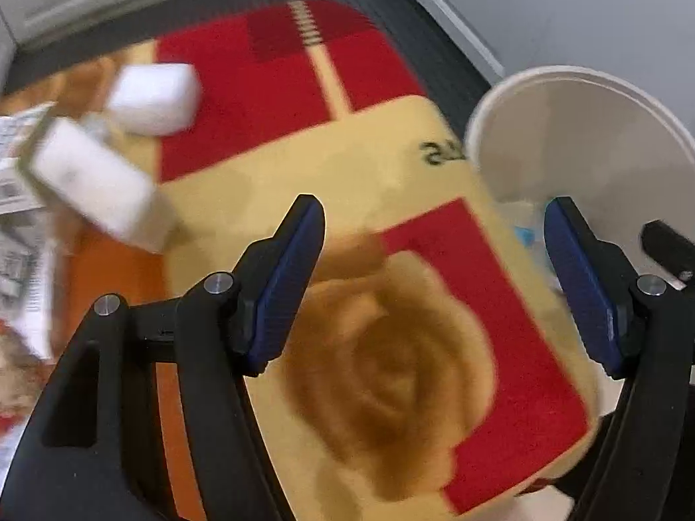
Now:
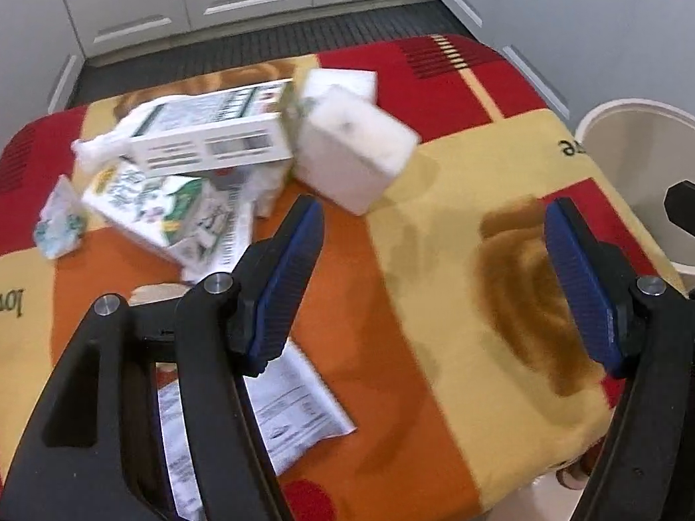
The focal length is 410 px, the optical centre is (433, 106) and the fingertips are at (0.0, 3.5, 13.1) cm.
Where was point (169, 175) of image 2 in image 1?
out of view
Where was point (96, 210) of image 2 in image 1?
out of view
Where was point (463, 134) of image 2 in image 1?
[293, 139]
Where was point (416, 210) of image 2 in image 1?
[219, 249]
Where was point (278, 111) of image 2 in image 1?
[20, 155]
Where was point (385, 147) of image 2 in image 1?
[108, 200]
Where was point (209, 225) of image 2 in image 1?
[8, 273]
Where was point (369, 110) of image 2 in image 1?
[98, 151]
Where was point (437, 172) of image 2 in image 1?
[251, 195]
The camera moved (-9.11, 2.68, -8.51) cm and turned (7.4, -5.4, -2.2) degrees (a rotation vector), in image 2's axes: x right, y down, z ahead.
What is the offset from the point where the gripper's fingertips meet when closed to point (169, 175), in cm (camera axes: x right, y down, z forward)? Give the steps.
Match in image 1: out of view, so can't triangulate
Depth by eye ≈ 20.5 cm
Right of the camera ≈ -15.7 cm
Down from the camera ≈ 4.1 cm
Offset = (right, down, depth) - fingertips = (-15.7, 4.1, 20.5) - (0.0, 3.5, 13.1) = (-15.7, 0.6, 7.4) cm
Is that point where the fingertips would close? no
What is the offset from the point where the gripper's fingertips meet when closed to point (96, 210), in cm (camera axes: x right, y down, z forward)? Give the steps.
Match in image 1: out of view, so can't triangulate
Depth by eye ≈ 20.0 cm
Right of the camera ≈ -22.9 cm
Down from the camera ≈ 7.1 cm
Offset = (right, down, depth) - fingertips = (-22.9, 7.1, 20.0) - (0.0, 3.5, 13.1) = (-22.9, 3.6, 6.9) cm
Is that point where the fingertips would close? no
